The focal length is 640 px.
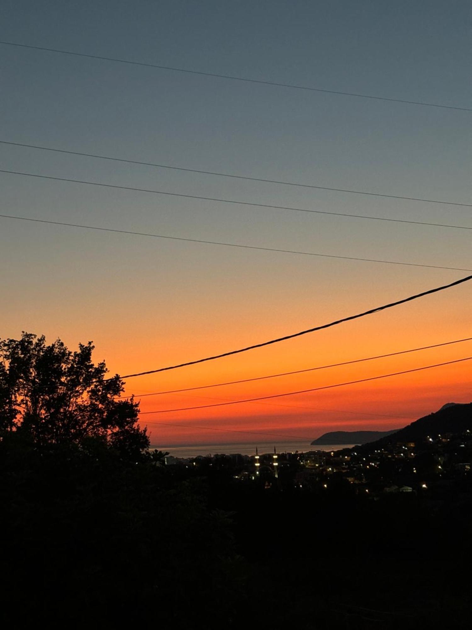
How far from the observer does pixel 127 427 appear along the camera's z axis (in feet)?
112

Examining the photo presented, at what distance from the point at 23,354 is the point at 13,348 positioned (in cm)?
59

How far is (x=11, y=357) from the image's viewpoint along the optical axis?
33531 millimetres

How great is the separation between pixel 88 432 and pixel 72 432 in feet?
2.55

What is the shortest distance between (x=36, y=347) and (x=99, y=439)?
25.5m

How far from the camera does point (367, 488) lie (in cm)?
5706

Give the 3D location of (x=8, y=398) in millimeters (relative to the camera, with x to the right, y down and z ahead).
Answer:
(-11338, 4124, 32031)

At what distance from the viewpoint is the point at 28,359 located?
34.0 meters

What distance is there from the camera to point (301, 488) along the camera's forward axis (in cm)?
3497

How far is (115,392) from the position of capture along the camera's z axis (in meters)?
34.7

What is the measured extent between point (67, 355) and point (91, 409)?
326cm

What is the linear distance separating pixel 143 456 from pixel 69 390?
2478 centimetres

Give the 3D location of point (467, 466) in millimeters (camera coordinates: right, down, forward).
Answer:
(25806, 16929, 71812)

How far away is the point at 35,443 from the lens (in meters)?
10.5

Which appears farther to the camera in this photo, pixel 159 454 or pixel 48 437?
pixel 48 437

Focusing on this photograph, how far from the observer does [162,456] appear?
10125mm

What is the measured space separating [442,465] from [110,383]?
177 feet

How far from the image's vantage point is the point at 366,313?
1439 centimetres

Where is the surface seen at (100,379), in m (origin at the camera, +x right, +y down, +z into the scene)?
(-7.33, 3.49, 34.75)
